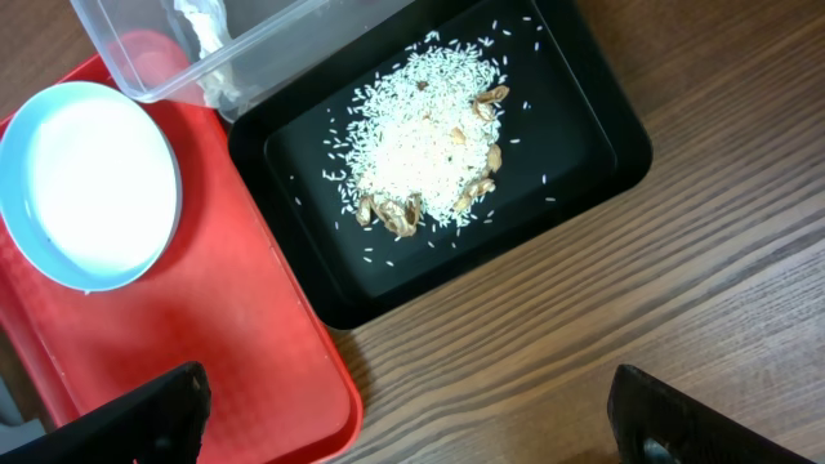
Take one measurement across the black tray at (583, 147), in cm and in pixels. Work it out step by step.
True size ≈ 27.3 cm
Edges: (272, 229), (598, 52)
Size in pixels = sqrt((598 - 272)^2 + (229 - 52)^2) = 371 px
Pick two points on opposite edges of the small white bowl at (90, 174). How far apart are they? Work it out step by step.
True size ≈ 18.6 cm
Edges: (90, 83), (90, 290)
Size in pixels = 290 - 83 = 207 px
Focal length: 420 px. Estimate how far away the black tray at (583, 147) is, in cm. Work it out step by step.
Depth = focal length * true size / size in pixels = 420 * 27.3 / 371 = 30.9 cm
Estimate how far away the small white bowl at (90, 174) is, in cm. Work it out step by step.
Depth = focal length * true size / size in pixels = 420 * 18.6 / 207 = 37.7 cm
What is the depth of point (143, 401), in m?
0.073
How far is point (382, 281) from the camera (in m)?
0.354
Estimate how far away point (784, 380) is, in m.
0.315
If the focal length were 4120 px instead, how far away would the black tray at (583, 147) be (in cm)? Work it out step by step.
Depth = focal length * true size / size in pixels = 4120 * 27.3 / 371 = 303.2 cm
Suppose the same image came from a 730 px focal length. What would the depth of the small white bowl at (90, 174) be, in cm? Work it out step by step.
Depth = focal length * true size / size in pixels = 730 * 18.6 / 207 = 65.6 cm
